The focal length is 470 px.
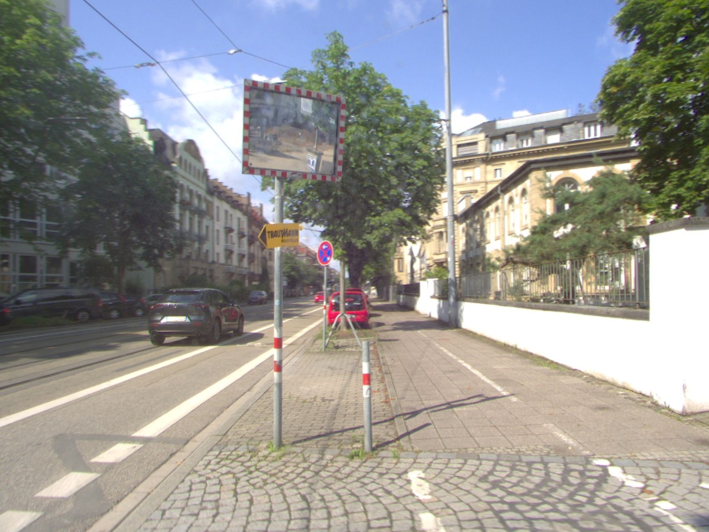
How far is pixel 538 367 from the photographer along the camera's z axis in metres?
7.68

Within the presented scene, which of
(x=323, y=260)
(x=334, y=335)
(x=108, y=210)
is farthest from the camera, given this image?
(x=108, y=210)

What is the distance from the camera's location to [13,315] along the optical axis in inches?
749

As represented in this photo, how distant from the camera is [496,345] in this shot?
35.3 ft

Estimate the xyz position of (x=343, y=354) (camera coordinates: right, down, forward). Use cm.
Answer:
(-25, 188, 1034)

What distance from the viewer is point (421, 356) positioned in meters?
9.48

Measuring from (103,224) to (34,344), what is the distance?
19.8 m

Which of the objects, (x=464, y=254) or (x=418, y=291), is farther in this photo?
(x=464, y=254)

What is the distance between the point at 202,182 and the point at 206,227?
6060 mm

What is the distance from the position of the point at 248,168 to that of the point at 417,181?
77.9 feet

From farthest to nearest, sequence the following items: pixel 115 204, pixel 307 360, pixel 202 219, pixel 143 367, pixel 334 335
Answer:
pixel 202 219 → pixel 115 204 → pixel 334 335 → pixel 307 360 → pixel 143 367

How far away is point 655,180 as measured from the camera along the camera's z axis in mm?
16820

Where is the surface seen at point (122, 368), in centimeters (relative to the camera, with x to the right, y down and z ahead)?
(-412, 175, 832)

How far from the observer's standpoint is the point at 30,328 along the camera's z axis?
18649 millimetres

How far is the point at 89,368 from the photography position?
332 inches

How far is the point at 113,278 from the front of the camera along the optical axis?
131 feet

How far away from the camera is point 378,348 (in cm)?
1101

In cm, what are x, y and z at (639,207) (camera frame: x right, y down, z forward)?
(1188, -234, 1955)

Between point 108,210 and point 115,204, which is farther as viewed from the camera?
point 115,204

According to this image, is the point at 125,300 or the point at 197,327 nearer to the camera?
the point at 197,327

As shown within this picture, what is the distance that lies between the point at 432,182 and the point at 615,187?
11804 mm

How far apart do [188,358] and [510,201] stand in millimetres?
25269

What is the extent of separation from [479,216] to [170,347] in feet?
101
